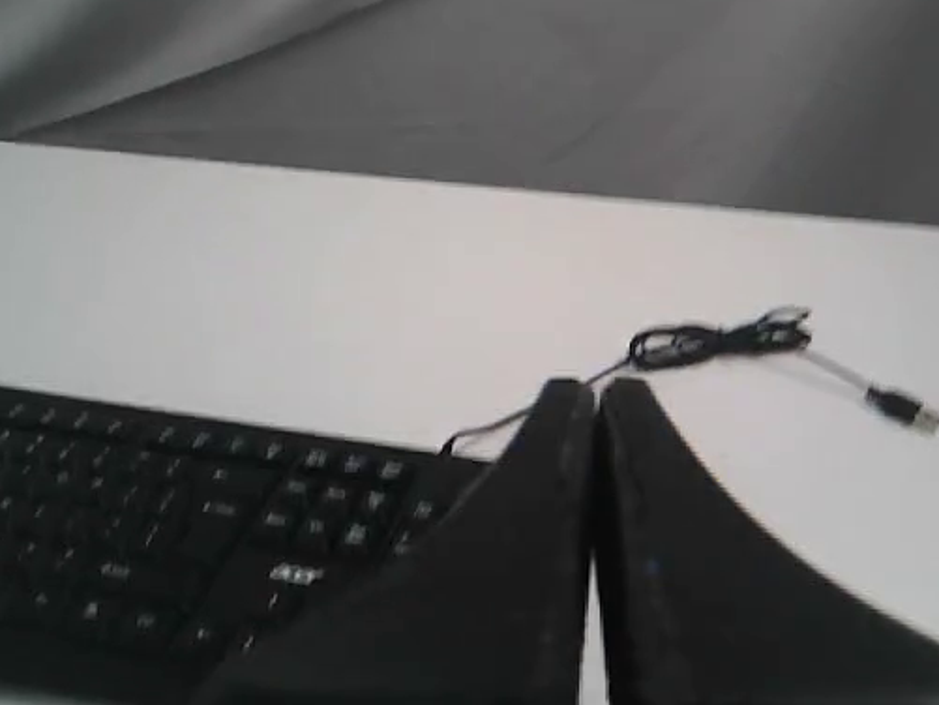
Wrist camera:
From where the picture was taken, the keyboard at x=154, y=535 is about 41.5 cm away.
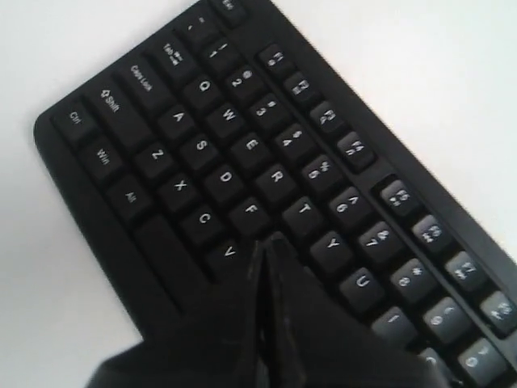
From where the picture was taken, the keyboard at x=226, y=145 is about 18.5 cm away.
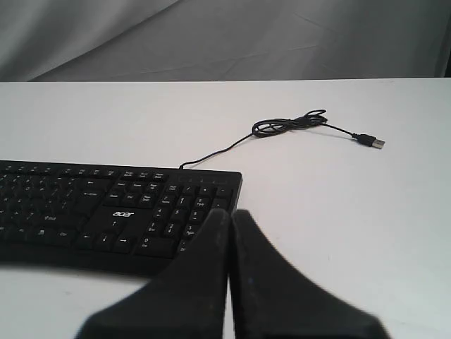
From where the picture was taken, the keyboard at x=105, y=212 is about 37.2 cm away.
